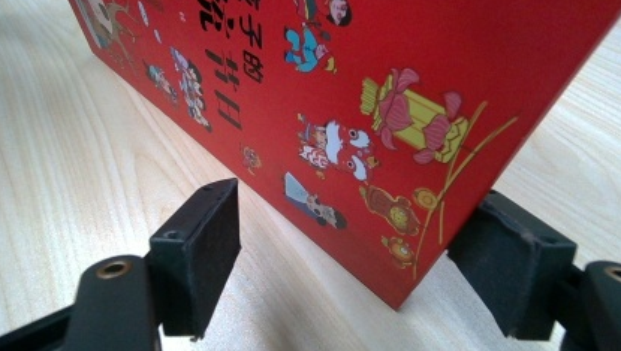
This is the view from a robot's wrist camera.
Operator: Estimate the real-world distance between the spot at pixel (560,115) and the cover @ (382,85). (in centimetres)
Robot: Close to 17.8 centimetres.
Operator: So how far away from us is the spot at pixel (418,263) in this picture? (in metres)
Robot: The camera is 0.082 metres from the spot at pixel (418,263).
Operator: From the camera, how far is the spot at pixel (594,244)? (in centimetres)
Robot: Close to 13.7 centimetres.
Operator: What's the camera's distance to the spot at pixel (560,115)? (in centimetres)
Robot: Around 18.3 centimetres.
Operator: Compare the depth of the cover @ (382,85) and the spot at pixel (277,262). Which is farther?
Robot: It would be the spot at pixel (277,262).
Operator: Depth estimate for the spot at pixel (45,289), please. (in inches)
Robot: About 4.9 inches.
